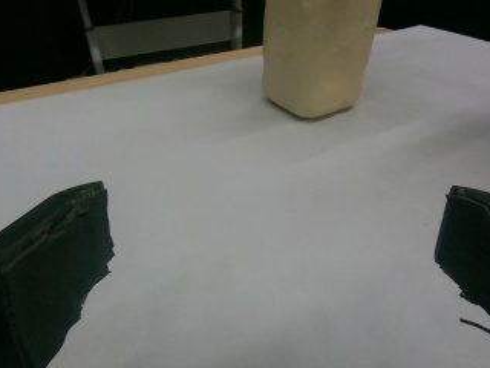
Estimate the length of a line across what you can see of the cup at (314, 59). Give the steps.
Actual size ≈ 9.8 cm
Endpoints: (264, 59), (368, 59)
Size in the image = 368 - 264 = 104 px
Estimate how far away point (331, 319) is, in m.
0.166
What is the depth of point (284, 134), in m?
0.308
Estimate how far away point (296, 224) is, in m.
0.217
